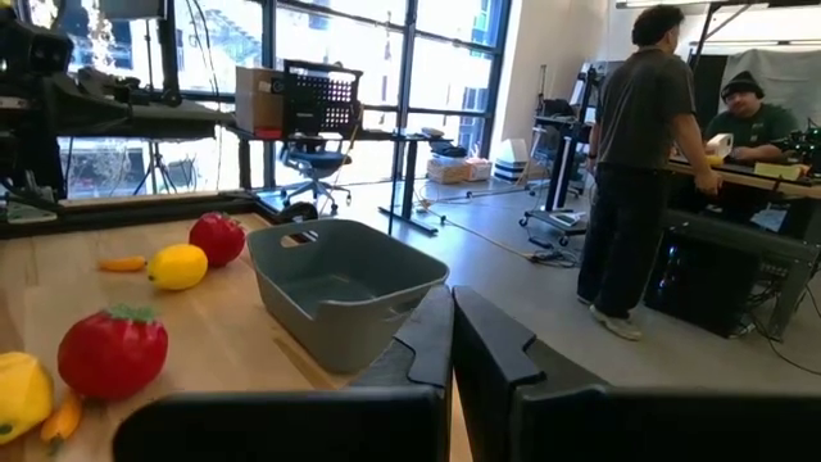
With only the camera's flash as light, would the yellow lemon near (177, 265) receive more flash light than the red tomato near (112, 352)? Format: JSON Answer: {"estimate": "no"}
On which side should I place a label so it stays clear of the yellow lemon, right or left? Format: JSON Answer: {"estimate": "right"}
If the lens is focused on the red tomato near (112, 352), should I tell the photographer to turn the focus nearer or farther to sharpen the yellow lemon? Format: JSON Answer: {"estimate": "farther"}
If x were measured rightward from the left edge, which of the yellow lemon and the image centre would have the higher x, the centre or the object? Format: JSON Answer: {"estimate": "the centre"}
